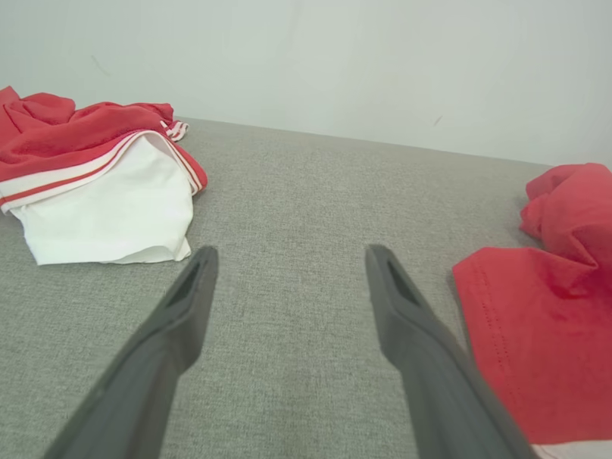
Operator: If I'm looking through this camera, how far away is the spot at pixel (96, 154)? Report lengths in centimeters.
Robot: Somewhere near 27.1 centimeters.
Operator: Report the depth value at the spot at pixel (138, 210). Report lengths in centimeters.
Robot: It's about 25.0 centimeters away.
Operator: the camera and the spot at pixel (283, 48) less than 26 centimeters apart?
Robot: no
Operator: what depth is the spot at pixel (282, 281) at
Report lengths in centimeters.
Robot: I'd estimate 23.7 centimeters.
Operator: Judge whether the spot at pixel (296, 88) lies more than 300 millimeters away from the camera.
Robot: yes
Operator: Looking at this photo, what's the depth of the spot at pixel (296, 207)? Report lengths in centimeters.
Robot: 30.4 centimeters from the camera.
